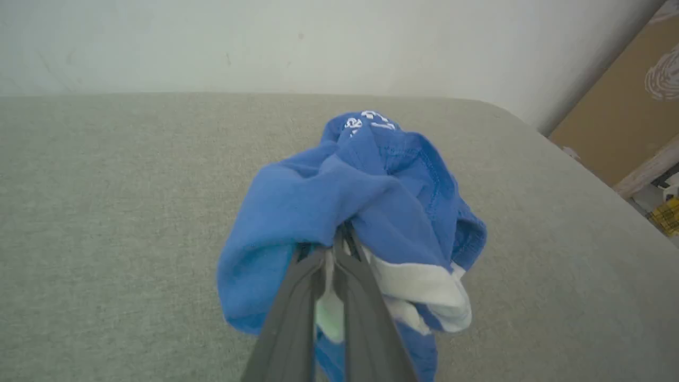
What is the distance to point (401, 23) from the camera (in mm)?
490

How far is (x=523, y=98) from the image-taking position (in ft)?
2.461

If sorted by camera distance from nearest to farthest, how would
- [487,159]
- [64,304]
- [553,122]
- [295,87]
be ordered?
[64,304] < [487,159] < [295,87] < [553,122]

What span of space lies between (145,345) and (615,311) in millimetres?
372

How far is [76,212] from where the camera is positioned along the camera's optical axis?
176 millimetres

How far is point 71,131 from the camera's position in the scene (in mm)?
234

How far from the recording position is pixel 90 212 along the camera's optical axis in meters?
0.178

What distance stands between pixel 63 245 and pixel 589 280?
433mm

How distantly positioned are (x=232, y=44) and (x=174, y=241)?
1.299ft

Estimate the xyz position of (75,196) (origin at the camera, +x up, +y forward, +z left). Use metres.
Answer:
(0.004, 0.185, 0.196)

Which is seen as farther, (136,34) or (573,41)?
(573,41)

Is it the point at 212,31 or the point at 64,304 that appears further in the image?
the point at 212,31

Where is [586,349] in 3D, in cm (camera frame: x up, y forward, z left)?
(-11.7, 19.4, -19.6)

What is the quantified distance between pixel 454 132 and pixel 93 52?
56.5 cm

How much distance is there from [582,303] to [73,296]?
0.381m

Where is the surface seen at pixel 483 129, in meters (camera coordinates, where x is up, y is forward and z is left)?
(0.119, 0.422, -0.236)

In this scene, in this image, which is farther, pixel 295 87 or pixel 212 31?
pixel 295 87

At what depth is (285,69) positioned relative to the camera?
493 mm

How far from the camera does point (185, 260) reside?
0.559 feet

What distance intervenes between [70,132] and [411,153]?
0.310 meters

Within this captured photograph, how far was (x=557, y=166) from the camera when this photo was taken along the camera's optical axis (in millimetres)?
394

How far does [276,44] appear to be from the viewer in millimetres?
454

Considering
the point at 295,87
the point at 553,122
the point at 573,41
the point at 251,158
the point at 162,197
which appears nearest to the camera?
the point at 162,197
